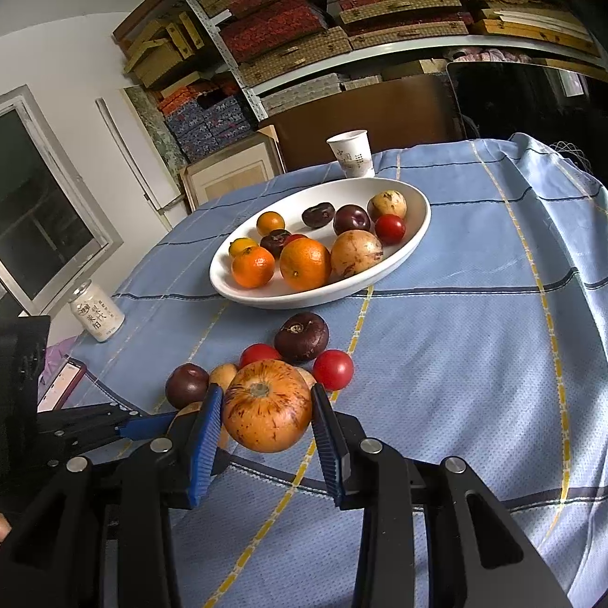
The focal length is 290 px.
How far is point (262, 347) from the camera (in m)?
0.211
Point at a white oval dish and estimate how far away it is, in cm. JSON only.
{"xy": [287, 300], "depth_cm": 22.2}
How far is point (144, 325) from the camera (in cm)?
38.6
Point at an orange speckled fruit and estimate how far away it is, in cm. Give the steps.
Pixel: (254, 266)
Edges: (236, 281), (271, 253)
Size in the image = sqrt((271 - 236)^2 + (281 - 253)^2) = 45 px
Actual size: about 4.5 cm
Distance from the camera = focal length * actual size / size in the image = 290 * 4.5 / 45 = 29.0 cm
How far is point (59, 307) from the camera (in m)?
1.081
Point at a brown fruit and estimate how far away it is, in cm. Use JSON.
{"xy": [358, 249], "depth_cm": 21.0}
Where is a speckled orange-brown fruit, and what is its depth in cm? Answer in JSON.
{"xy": [266, 412], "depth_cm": 10.6}
